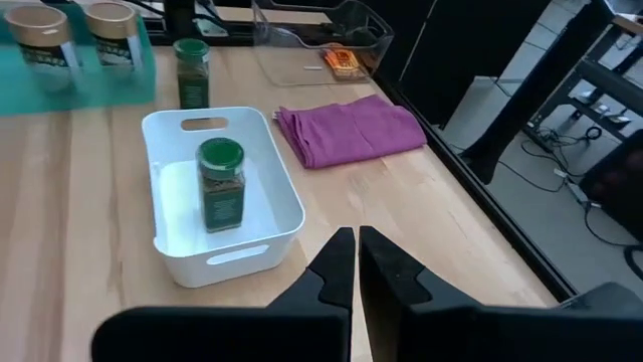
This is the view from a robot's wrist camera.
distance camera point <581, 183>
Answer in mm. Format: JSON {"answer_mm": 2112}
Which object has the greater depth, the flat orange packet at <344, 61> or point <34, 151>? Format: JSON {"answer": "flat orange packet at <344, 61>"}
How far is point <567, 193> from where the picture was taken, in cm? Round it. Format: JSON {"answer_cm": 203}
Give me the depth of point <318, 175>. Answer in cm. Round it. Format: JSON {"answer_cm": 48}
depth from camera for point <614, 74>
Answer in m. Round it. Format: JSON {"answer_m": 2.05}
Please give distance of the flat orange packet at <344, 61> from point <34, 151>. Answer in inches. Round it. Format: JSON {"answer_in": 19}
